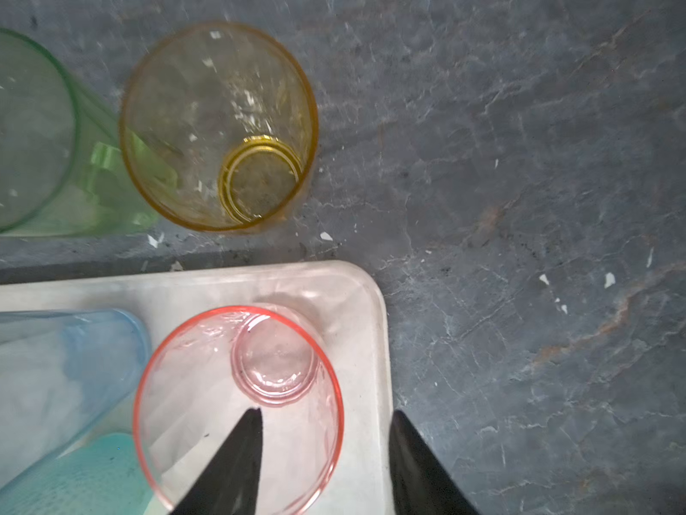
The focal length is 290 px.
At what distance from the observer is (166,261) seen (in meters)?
0.204

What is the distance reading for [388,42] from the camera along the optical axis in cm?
21.6

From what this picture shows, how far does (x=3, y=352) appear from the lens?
105 millimetres

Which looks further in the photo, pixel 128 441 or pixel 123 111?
pixel 128 441

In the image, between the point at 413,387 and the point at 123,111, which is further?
the point at 413,387

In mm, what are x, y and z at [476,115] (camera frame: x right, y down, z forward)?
(97, -98, 219)

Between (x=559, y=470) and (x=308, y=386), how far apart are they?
0.190m

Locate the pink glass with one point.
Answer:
(199, 379)

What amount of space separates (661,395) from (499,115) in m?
0.222

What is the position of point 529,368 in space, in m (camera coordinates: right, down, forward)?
(0.134, 0.075, 0.216)

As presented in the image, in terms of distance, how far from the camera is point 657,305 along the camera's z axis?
22.2 cm

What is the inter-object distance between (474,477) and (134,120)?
0.289 m

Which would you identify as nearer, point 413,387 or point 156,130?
point 156,130

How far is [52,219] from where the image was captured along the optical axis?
0.123m

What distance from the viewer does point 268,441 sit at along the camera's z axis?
0.201 metres

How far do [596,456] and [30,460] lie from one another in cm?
33.3

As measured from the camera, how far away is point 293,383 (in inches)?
8.01

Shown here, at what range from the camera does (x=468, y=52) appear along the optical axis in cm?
21.9
